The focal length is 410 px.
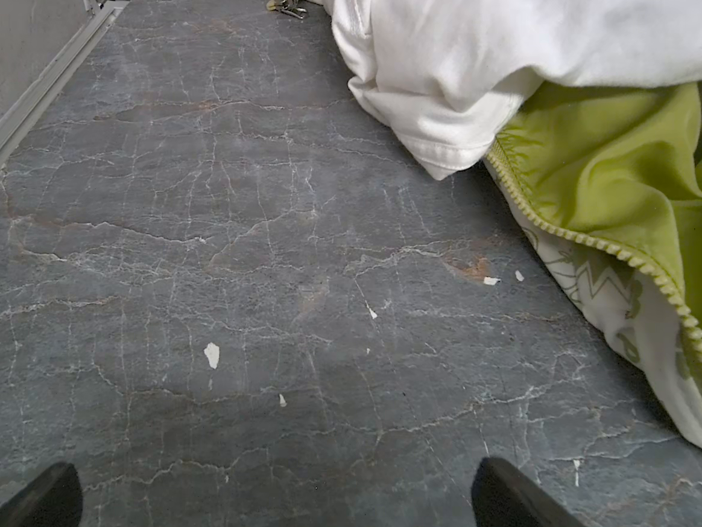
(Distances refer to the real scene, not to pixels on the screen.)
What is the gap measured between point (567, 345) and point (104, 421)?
0.191 metres

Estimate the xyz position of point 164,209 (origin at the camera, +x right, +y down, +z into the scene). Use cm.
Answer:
(-9.8, -2.7, 19.8)

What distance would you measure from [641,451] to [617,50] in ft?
0.451

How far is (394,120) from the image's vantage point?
220 mm

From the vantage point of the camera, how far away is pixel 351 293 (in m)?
0.188

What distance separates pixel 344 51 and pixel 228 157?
0.085 m

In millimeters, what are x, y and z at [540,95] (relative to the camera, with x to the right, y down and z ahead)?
(85, -73, 206)

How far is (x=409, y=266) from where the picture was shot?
0.201m

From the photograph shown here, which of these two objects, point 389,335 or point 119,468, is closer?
point 119,468

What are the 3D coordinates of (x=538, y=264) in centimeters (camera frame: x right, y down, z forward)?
(8.6, 0.0, 21.1)

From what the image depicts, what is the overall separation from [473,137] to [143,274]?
0.164 meters

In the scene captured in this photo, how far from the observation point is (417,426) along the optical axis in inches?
6.33

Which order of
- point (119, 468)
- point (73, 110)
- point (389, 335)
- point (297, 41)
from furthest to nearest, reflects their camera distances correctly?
point (297, 41)
point (73, 110)
point (389, 335)
point (119, 468)

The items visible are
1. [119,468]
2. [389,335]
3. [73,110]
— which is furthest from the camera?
[73,110]

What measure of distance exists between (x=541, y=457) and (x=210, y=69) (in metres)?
0.275

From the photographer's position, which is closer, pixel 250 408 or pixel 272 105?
pixel 250 408

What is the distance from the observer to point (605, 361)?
189 mm

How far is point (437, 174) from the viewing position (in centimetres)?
21.9

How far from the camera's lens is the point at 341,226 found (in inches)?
8.20

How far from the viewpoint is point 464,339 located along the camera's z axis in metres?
0.184

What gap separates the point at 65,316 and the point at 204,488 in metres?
0.093

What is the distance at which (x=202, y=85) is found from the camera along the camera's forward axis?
25.7 cm

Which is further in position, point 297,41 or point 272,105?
point 297,41
